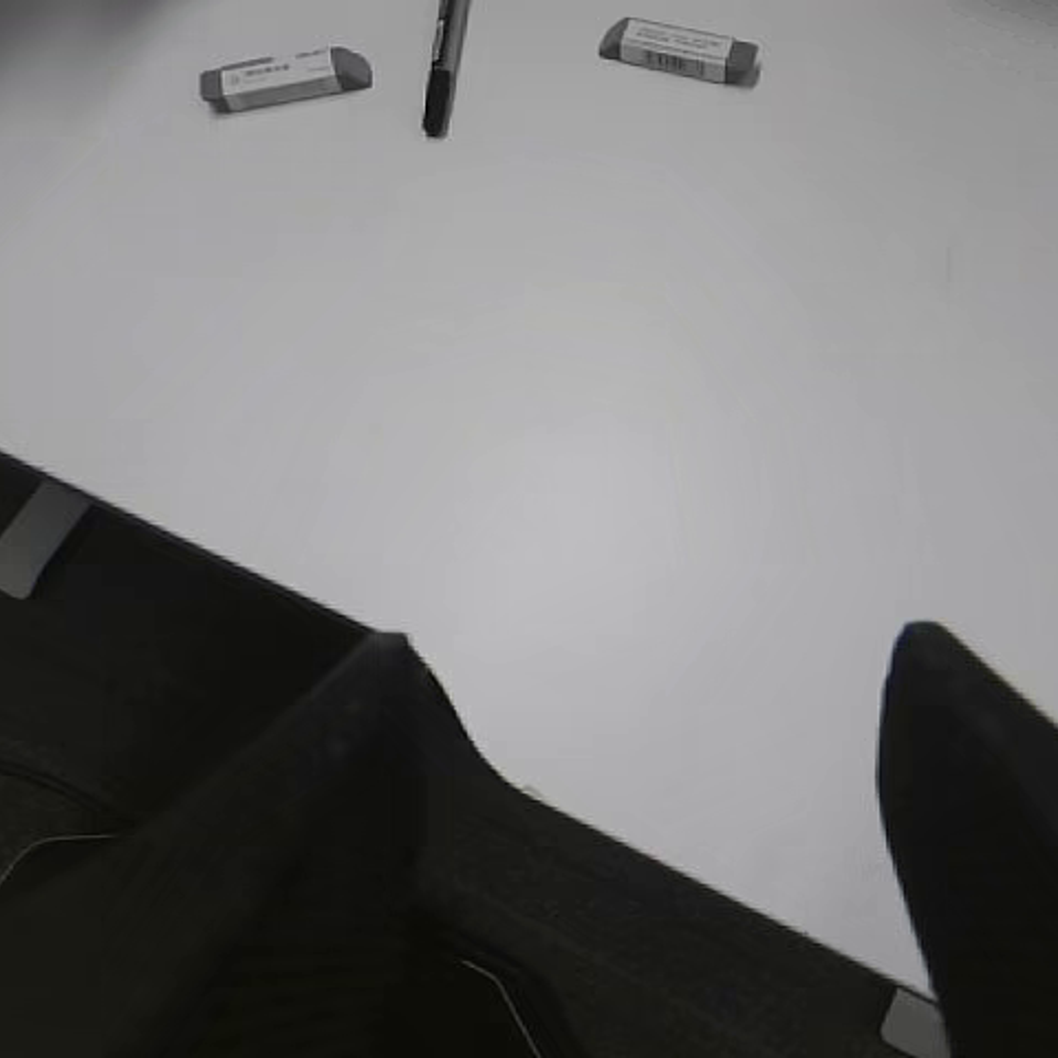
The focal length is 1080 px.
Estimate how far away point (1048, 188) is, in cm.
41.7
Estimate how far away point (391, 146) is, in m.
0.428
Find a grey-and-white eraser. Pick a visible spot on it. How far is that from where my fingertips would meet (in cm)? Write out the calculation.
Where the fingertips would meet: pixel (659, 716), depth ≈ 12.1 cm
Grey-and-white eraser: pixel (673, 49), depth ≈ 43.5 cm
Forward = object depth - fingertip depth = 43.5 - 12.1 = 31.4 cm
Right of the fingertips ≈ 0.3 cm
Down from the fingertips ≈ -20.2 cm
Straight-line distance = √(forward² + right² + down²) = √(31.4² + 0.3² + (-20.2)²) = 37.3 cm
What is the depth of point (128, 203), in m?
0.416
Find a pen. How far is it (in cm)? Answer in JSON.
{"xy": [441, 104], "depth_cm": 43.0}
